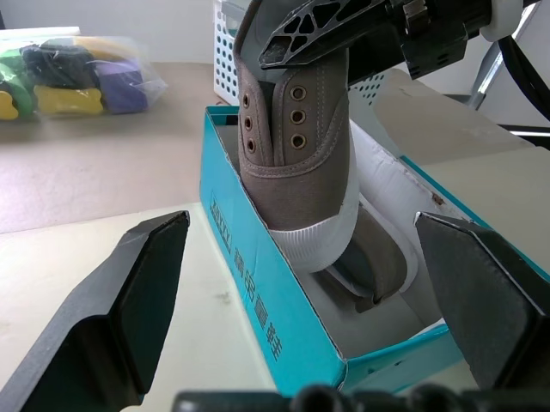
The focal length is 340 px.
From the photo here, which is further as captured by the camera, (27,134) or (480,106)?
(480,106)

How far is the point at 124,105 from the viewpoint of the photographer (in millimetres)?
421

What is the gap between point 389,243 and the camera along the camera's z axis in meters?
0.231

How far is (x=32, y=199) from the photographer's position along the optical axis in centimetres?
28.9

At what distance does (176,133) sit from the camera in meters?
0.426

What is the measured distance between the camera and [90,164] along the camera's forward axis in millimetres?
344

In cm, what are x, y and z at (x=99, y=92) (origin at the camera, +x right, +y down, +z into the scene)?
(-21.1, -13.9, 40.1)

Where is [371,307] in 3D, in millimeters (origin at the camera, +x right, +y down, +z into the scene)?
(67, 70, 235)

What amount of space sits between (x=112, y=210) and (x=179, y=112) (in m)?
0.221

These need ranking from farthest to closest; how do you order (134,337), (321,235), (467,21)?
(321,235) → (467,21) → (134,337)

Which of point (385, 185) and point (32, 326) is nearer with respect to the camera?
point (32, 326)

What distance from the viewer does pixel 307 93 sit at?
0.162 metres

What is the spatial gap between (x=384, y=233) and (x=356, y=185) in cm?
5.6

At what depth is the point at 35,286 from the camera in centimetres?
22.8

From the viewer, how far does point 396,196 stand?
0.262 metres

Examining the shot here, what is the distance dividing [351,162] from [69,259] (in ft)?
0.708

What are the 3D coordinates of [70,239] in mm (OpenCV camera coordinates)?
(-162, 25, 264)

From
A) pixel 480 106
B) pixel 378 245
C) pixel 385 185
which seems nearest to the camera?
pixel 378 245

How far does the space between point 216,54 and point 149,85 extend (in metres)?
0.127

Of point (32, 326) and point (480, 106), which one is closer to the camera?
point (32, 326)

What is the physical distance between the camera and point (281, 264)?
0.549ft

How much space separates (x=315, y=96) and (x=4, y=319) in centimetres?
22.8

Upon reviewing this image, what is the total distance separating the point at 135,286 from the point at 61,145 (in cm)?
36.4
